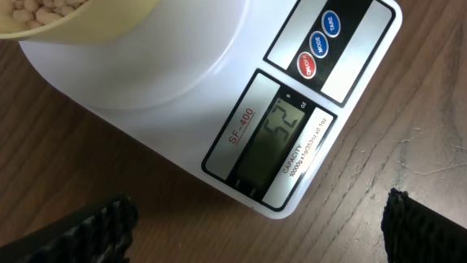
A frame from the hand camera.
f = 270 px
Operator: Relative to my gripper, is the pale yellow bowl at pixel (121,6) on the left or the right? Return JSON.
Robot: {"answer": "left"}
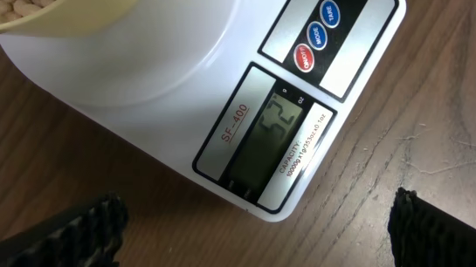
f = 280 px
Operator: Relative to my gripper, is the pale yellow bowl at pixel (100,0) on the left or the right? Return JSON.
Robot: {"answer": "left"}
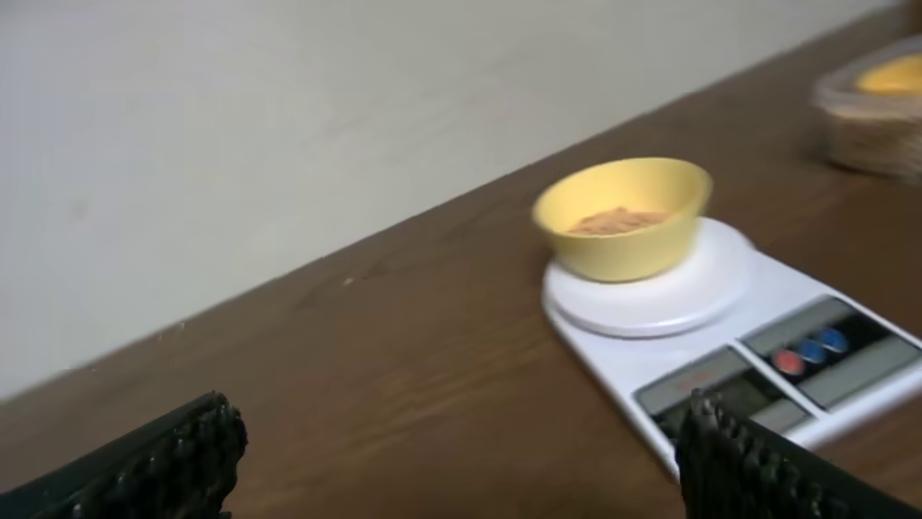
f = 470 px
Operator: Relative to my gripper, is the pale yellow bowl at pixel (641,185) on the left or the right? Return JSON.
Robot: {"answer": "right"}
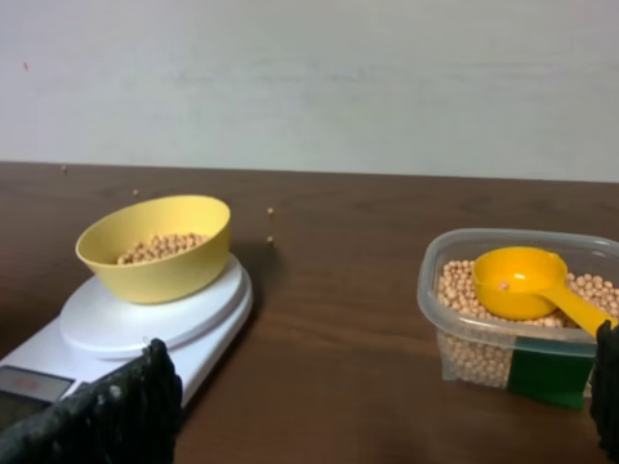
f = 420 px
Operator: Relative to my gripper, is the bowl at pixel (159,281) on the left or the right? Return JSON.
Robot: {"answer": "left"}
